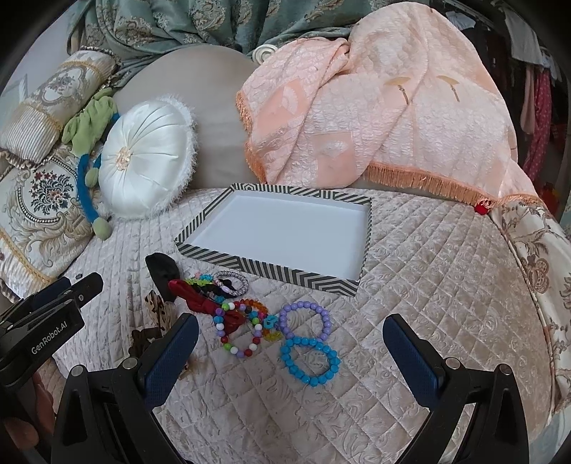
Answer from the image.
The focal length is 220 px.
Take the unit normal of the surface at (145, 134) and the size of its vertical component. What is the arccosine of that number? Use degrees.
62 degrees.

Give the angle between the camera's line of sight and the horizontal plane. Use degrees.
37 degrees.

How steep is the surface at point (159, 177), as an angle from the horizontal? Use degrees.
71 degrees.

